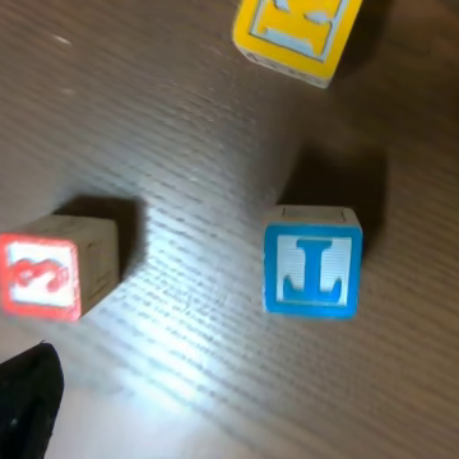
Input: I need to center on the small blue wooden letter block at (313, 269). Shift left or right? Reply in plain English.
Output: Easy: right.
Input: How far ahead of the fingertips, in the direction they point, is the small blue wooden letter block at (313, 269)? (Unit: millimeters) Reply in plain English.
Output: 39 mm along the approach axis.
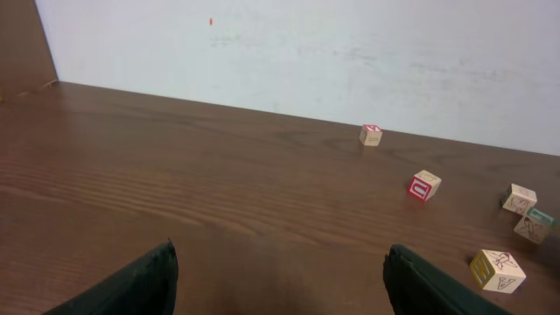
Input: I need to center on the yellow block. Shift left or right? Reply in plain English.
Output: Easy: right.
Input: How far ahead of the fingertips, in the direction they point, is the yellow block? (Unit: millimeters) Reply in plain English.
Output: 130 mm along the approach axis.
